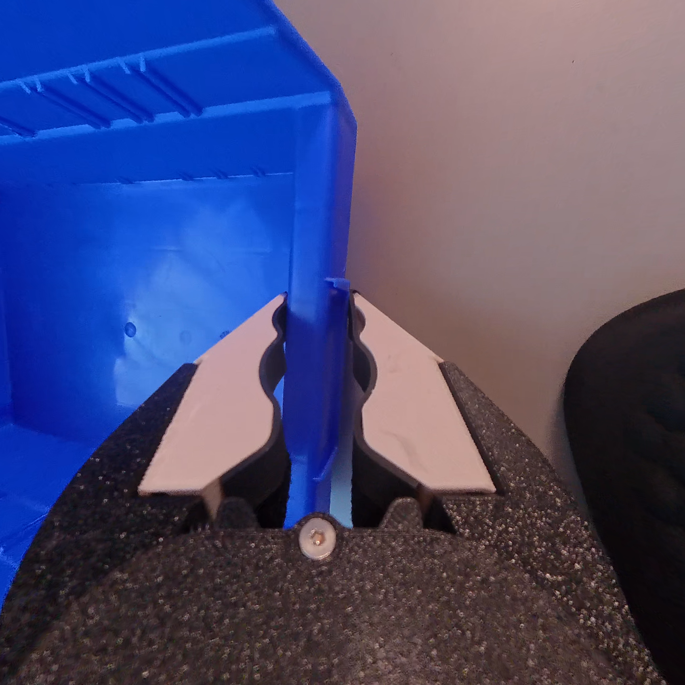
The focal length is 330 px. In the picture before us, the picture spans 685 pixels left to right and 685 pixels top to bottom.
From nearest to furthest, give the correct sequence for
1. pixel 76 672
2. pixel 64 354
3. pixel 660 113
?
pixel 76 672, pixel 660 113, pixel 64 354

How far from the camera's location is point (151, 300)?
19.7cm

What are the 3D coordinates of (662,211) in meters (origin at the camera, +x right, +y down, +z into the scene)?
(0.120, -0.049, 0.126)

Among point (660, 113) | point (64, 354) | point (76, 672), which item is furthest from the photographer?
point (64, 354)

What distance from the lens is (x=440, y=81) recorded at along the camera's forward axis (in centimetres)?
13.9

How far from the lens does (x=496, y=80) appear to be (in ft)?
0.439

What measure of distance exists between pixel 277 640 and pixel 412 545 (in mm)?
23

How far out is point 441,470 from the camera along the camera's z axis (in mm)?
69

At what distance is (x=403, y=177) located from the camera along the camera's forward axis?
0.149 meters

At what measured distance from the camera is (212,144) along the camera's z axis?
5.43 inches

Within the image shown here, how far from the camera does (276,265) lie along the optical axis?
17.0 cm

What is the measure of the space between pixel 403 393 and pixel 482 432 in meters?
0.020

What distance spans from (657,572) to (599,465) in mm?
40

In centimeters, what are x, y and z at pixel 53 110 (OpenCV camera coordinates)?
(-12.0, -9.7, 12.6)

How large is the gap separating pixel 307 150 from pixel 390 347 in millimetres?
73

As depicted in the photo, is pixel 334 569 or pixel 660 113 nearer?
pixel 334 569

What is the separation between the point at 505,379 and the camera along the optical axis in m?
0.150

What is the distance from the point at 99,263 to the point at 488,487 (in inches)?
9.73

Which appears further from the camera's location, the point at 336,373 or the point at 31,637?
the point at 336,373

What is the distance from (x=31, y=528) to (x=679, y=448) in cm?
28.7

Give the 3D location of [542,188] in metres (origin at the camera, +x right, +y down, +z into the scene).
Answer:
(0.082, -0.064, 0.136)

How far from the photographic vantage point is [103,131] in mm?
136

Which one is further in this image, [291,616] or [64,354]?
[64,354]
